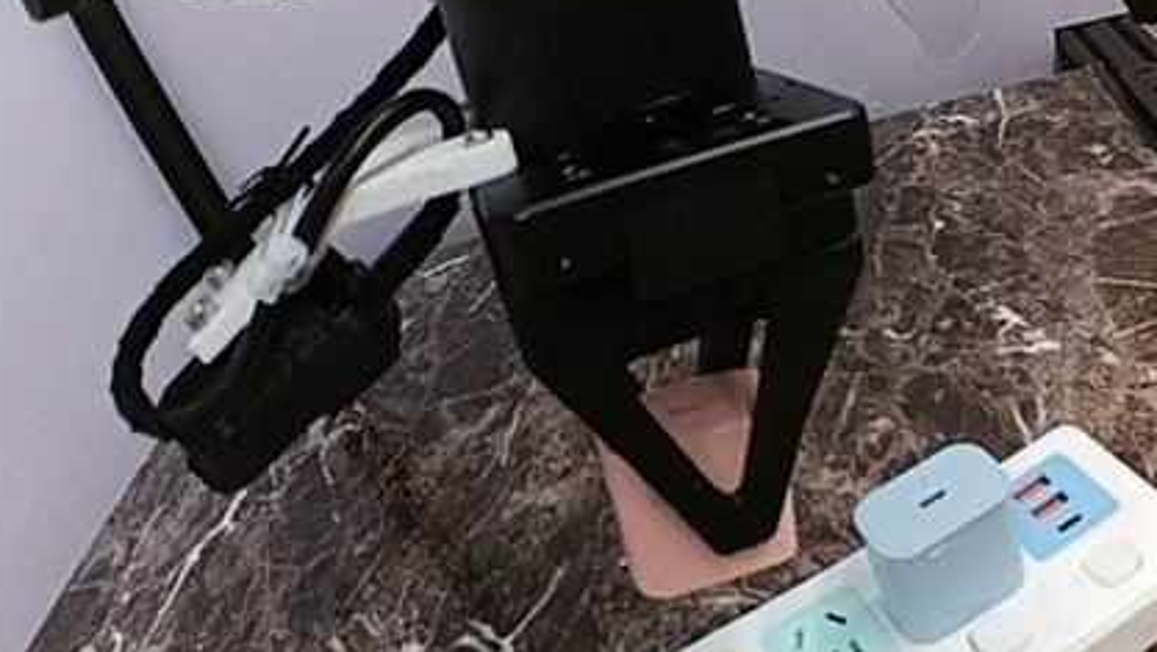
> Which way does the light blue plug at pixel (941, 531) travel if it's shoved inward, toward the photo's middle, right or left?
Left
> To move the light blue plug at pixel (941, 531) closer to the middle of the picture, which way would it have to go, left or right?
Left
